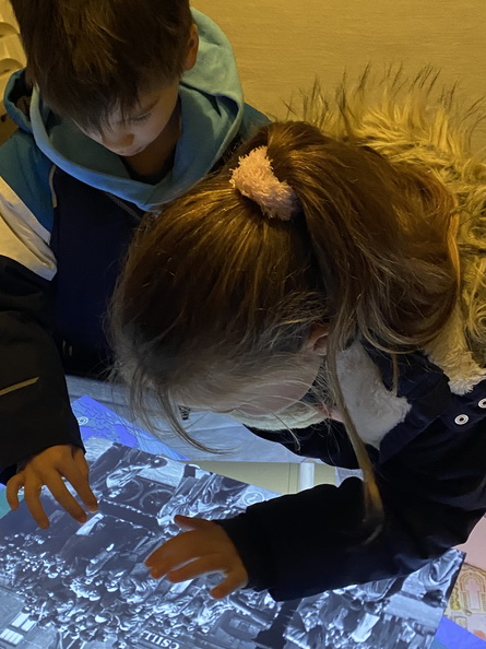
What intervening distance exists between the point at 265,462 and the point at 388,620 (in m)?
0.23

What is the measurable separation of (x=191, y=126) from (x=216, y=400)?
1.26 ft

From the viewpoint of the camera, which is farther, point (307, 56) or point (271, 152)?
point (307, 56)

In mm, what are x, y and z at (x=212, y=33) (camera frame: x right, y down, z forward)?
(-36, -340, 924)

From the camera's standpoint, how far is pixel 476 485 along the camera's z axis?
2.23 ft

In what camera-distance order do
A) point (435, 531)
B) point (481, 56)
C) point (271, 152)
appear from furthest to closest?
point (481, 56) > point (435, 531) > point (271, 152)

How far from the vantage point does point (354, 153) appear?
0.54 m

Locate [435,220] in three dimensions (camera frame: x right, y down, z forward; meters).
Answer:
(0.14, -0.07, 0.56)

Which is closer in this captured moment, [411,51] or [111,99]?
[111,99]

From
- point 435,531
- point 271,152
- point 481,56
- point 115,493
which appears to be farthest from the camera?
point 481,56

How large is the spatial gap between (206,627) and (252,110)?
1.98 ft

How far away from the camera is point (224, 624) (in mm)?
737

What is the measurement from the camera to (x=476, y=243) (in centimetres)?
58

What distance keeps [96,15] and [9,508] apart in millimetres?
529

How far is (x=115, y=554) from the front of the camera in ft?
2.68

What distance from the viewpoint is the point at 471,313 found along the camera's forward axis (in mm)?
580

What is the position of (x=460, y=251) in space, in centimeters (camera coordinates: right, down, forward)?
(16, -5, 58)

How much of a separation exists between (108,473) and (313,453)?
0.24 m

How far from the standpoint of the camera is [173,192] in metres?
0.86

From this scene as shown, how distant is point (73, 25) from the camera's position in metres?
0.69

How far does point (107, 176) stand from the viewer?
0.84m

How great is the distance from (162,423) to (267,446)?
0.40 feet

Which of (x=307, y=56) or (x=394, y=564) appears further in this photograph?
(x=307, y=56)
